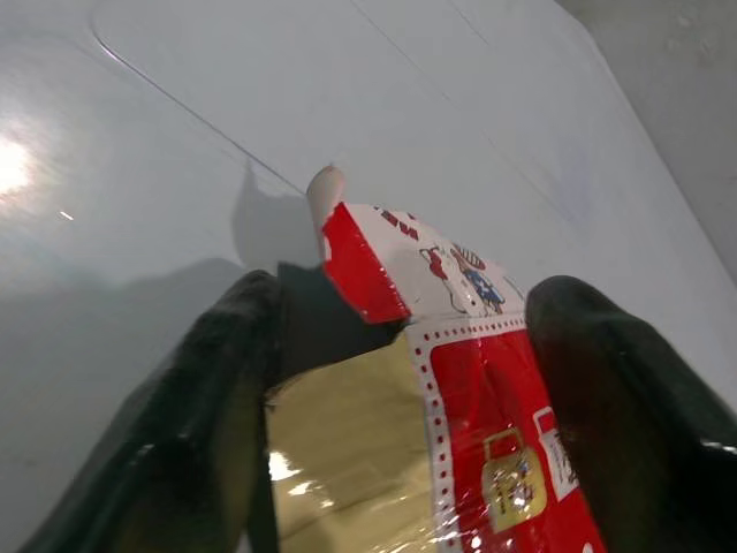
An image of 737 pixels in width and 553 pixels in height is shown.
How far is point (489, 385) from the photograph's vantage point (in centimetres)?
10.7

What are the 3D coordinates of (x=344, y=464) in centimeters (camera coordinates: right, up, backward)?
(-0.4, -3.6, -8.5)

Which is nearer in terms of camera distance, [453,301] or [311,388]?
[311,388]

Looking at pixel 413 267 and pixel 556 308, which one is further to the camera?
pixel 413 267

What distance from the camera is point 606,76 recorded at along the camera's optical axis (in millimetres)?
537

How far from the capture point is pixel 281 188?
0.394 feet

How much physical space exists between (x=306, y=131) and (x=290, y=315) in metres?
0.055

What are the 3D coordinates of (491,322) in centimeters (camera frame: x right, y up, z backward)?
(3.3, -1.4, -12.4)

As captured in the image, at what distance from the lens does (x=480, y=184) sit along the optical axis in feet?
0.633

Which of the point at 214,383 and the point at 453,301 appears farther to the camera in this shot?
the point at 453,301

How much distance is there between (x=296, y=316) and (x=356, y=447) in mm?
38

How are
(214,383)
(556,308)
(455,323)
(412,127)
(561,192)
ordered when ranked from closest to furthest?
(214,383)
(556,308)
(455,323)
(412,127)
(561,192)

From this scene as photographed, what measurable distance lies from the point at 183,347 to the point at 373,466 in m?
0.040

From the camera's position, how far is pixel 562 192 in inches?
9.86

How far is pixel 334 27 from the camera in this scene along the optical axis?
16.7 cm

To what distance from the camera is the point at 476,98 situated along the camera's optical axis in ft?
0.741

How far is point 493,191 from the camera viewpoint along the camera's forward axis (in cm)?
19.8

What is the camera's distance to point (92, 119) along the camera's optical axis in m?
0.095

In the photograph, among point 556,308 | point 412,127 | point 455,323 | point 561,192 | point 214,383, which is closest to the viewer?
point 214,383

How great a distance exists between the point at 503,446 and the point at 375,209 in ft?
0.205

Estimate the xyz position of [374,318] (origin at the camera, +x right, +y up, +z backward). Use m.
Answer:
(0.002, -0.011, -0.102)

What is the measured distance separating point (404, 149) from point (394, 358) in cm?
9.1

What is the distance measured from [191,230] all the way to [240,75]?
52 mm
